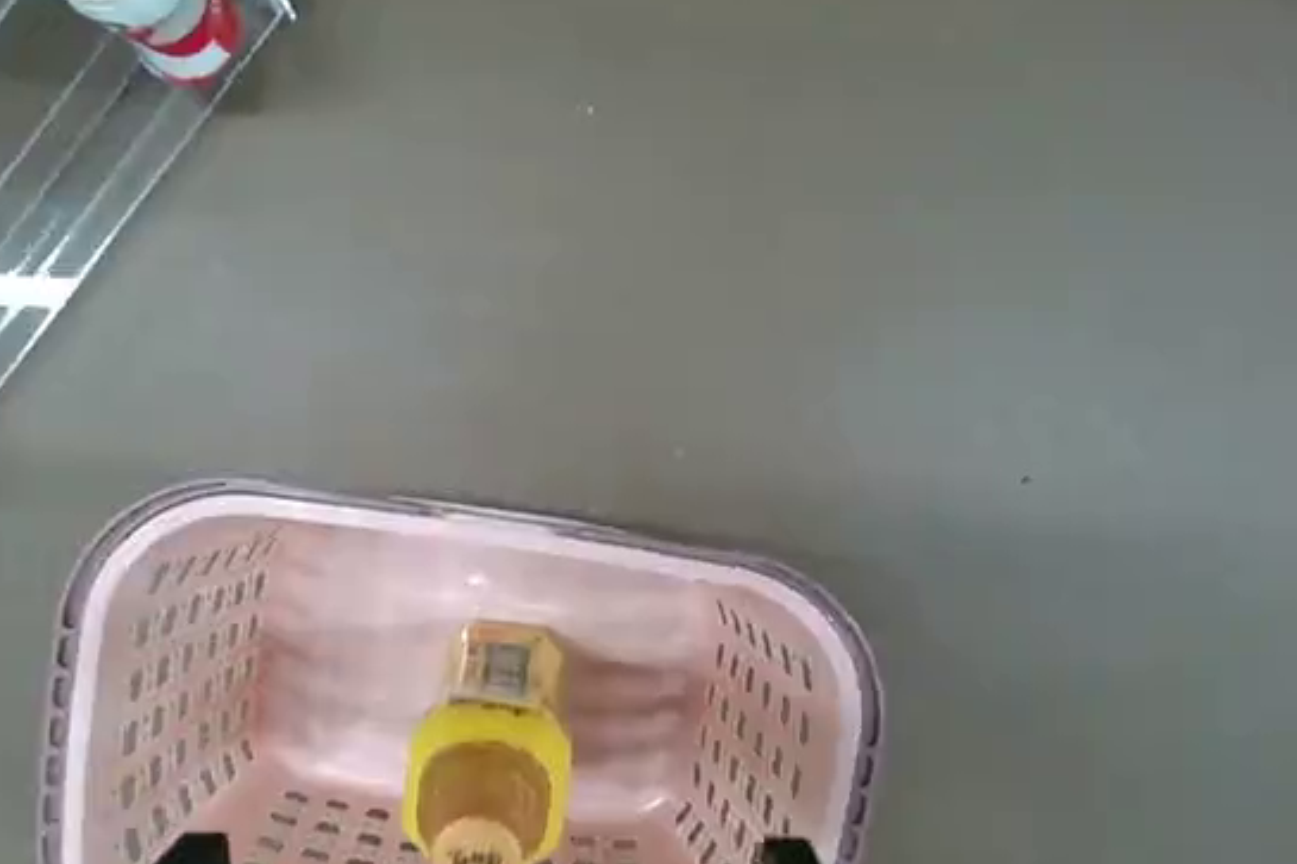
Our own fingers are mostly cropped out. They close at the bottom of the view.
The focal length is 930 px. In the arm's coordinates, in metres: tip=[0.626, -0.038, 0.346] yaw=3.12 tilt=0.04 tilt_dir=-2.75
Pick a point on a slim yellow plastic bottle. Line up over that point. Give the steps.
Slim yellow plastic bottle: at (489, 762)
Spot straight below the gripper: (519, 576)
Offset right in the image ≈ -0.009 m
Offset up in the image ≈ -0.041 m
Image right, in the arm's axes = (cos(yaw), sin(yaw)) = (cos(3.12), sin(3.12)) = (-1.000, 0.022)
Image up, in the arm's axes = (-sin(yaw), cos(yaw)) = (-0.022, -1.000)
Move = offset right · image right + offset up · image up = -0.009 · (-1.000, 0.022) + (-0.041) · (-0.022, -1.000) = (0.010, 0.041) m
Goal = tip + move = (0.626, -0.038) + (0.010, 0.041) = (0.636, 0.003) m
Distance to move = √(0.010² + 0.041²) = 0.042 m
Lined up to begin with (within 0.02 m)? 0.042 ≥ 0.02, so no
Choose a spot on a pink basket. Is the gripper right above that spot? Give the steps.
Pink basket: at (255, 634)
Spot straight below the gripper: (519, 576)
Offset right in the image ≈ -0.137 m
Offset up in the image ≈ -0.027 m
Image right, in the arm's axes = (cos(yaw), sin(yaw)) = (cos(3.12), sin(3.12)) = (-1.000, 0.022)
Image up, in the arm's axes = (-sin(yaw), cos(yaw)) = (-0.022, -1.000)
Move = offset right · image right + offset up · image up = -0.137 · (-1.000, 0.022) + (-0.027) · (-0.022, -1.000) = (0.138, 0.024) m
Goal = tip + move = (0.626, -0.038) + (0.138, 0.024) = (0.764, -0.014) m
Distance to move = √(0.138² + 0.024²) = 0.140 m
Lined up (within 0.02 m)? 0.140 ≥ 0.02, so no
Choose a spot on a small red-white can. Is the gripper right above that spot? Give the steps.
Small red-white can: at (177, 15)
Spot straight below the gripper: (519, 576)
Offset right in the image ≈ -0.138 m
Offset up in the image ≈ 0.248 m
Image right, in the arm's axes = (cos(yaw), sin(yaw)) = (cos(3.12), sin(3.12)) = (-1.000, 0.022)
Image up, in the arm's axes = (-sin(yaw), cos(yaw)) = (-0.022, -1.000)
Move = offset right · image right + offset up · image up = -0.138 · (-1.000, 0.022) + 0.248 · (-0.022, -1.000) = (0.133, -0.251) m
Goal = tip + move = (0.626, -0.038) + (0.133, -0.251) = (0.759, -0.289) m
Distance to move = √(0.133² + (-0.251)²) = 0.284 m
Lined up (within 0.02 m)? 0.284 ≥ 0.02, so no
